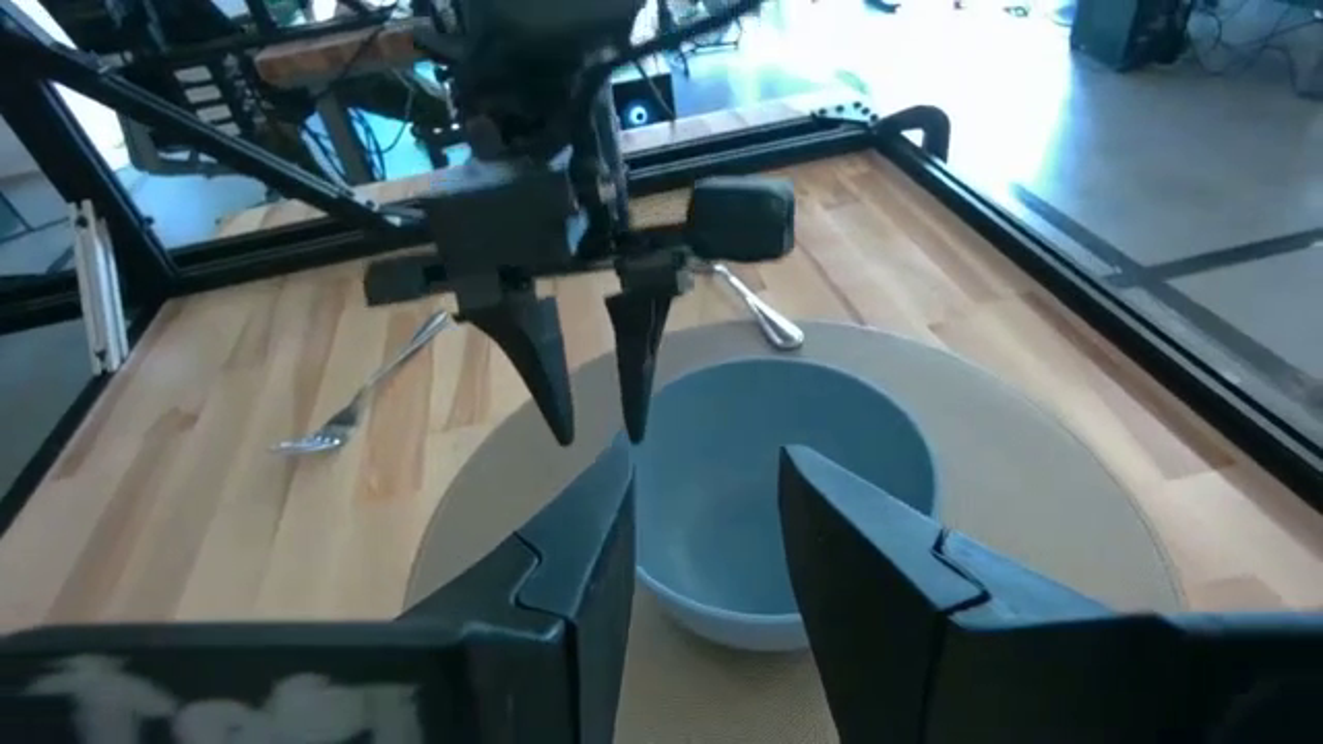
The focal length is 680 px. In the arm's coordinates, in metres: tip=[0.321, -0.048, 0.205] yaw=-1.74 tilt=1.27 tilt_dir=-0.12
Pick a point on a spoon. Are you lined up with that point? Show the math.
Spoon: pixel (778, 329)
Going straight down, the gripper lands: below the image
Error right in the image: about 0.041 m
Error up in the image: about 0.322 m
Image right, in the arm's axes = (cos(yaw), sin(yaw)) = (cos(-1.74), sin(-1.74)) = (-0.168, -0.986)
Image up, in the arm's axes = (-sin(yaw), cos(yaw)) = (0.986, -0.168)
Move = error right * image right + error up * image up = 0.041 * (-0.168, -0.986) + 0.322 * (0.986, -0.168) = (0.311, -0.095) m
New position = tip + move = (0.321, -0.048) + (0.311, -0.095) = (0.632, -0.143) m
Distance to move = sqrt(0.311^2 + (-0.095)^2) = 0.325 m
Lined up (within 0.02 m)? 0.325 >= 0.02, so no
